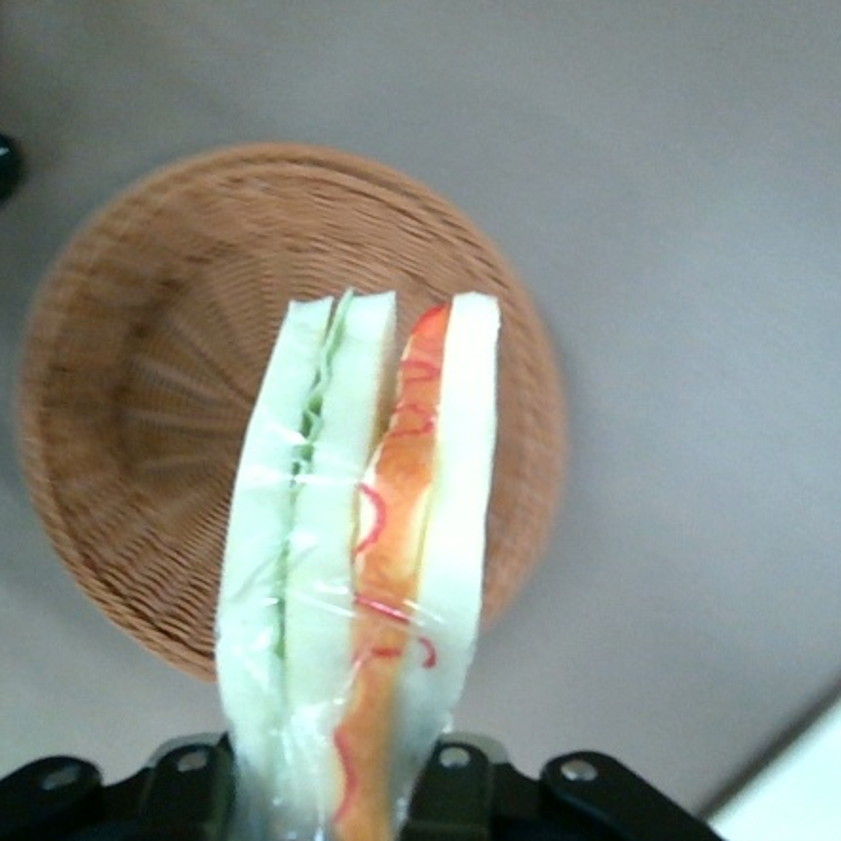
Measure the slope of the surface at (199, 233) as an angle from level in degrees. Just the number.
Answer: 50
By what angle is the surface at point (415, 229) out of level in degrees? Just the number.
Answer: 50
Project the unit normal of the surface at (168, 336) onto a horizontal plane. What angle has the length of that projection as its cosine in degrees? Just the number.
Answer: 83
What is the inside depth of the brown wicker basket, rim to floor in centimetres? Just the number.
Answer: 5
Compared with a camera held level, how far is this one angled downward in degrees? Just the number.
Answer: 78
